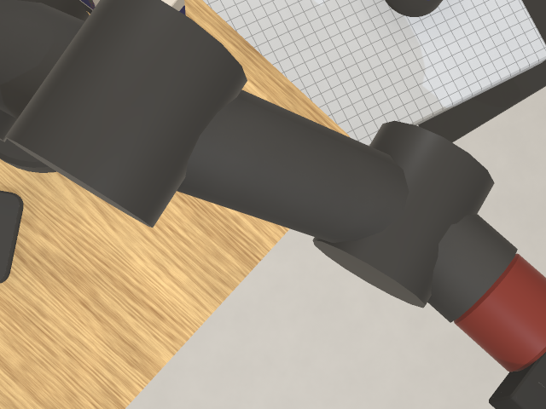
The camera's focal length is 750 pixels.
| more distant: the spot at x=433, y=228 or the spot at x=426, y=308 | the spot at x=426, y=308 |
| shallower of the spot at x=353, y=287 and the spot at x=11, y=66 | the spot at x=11, y=66 |
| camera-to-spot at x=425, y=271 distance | 45.9 centimetres |
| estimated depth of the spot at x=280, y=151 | 40.6 centimetres |
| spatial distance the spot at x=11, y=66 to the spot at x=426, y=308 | 116.6 centimetres |
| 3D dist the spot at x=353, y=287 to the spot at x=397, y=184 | 99.9 centimetres |
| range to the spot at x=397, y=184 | 45.4 centimetres |
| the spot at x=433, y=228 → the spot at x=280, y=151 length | 11.7 centimetres |
